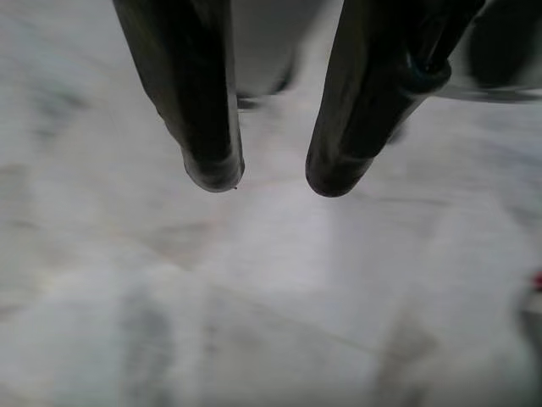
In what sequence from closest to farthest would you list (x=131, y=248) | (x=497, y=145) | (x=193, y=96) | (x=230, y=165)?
(x=193, y=96) < (x=230, y=165) < (x=131, y=248) < (x=497, y=145)

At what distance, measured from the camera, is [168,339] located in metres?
0.595

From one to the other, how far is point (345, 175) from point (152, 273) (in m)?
0.556

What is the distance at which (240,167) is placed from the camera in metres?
0.094

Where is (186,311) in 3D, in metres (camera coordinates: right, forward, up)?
(-0.156, 0.595, -0.195)

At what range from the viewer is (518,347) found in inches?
30.36

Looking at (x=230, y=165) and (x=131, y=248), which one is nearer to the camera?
(x=230, y=165)

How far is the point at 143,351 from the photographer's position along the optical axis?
1.938ft

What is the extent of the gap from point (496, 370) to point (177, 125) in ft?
3.168

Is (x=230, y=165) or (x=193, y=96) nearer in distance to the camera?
(x=193, y=96)

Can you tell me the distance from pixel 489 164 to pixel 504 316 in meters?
0.349

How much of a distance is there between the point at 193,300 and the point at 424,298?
48.5 cm

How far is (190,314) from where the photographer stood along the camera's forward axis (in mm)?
598

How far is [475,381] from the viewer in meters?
0.762

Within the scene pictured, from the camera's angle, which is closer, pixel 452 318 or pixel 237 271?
pixel 237 271

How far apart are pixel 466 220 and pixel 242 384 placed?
0.580m

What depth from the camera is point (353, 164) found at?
0.078 meters

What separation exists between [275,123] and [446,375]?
26.46 inches

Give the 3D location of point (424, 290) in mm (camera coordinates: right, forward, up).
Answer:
(322, 719, -190)

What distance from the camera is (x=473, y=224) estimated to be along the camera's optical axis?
72.4 cm

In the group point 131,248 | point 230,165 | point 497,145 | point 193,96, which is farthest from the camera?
point 497,145

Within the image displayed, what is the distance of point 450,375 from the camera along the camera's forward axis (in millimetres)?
752

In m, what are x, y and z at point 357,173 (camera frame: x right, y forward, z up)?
(0.021, 0.084, 0.007)
